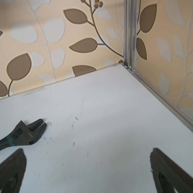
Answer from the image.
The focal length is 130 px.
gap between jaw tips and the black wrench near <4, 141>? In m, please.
0.301
